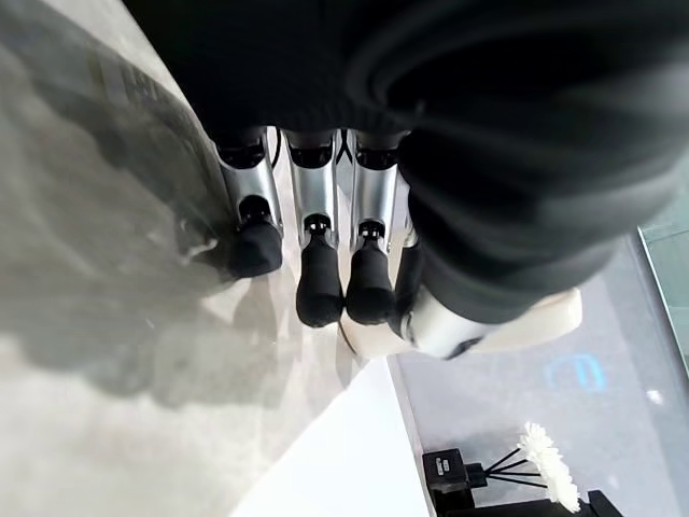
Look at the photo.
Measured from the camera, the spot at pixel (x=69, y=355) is 6.3 centimetres away.
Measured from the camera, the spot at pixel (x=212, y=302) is 11.0 centimetres away.
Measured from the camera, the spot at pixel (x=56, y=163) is 7.1 centimetres away.
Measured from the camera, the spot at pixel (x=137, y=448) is 7.1 centimetres away.
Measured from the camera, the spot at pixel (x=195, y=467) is 8.4 centimetres away.
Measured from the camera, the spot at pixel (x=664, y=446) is 69.9 centimetres away.
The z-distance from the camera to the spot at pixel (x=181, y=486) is 7.9 centimetres.
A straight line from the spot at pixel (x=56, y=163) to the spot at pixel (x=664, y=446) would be 101.7 centimetres long.
